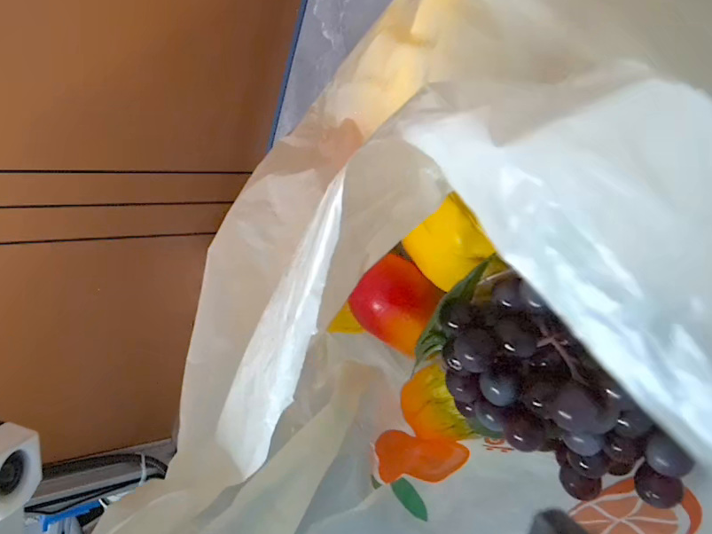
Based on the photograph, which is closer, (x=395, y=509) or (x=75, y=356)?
(x=395, y=509)

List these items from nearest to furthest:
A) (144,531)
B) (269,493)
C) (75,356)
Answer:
(144,531) → (269,493) → (75,356)

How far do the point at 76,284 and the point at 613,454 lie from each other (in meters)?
0.51

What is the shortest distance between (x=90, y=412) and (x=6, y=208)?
0.29m

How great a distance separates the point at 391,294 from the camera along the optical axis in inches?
15.08

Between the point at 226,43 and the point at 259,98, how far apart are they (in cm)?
7.3

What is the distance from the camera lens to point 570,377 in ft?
0.96

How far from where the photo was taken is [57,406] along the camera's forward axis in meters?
0.67

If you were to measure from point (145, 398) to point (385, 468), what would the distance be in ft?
1.57

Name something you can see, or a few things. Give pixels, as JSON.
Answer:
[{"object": "plastic bag", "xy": [689, 192]}]

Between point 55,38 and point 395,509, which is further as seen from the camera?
point 55,38

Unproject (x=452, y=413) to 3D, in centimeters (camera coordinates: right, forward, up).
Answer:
(5.0, 37.1, -7.6)

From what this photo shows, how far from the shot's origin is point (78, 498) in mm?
716

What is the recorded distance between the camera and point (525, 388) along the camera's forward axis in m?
0.30

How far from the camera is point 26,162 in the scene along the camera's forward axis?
0.50 m

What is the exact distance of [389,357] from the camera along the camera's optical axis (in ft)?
1.37

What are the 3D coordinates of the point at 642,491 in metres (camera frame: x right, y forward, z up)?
(0.123, 0.315, -0.092)

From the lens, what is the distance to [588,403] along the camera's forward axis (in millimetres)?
285
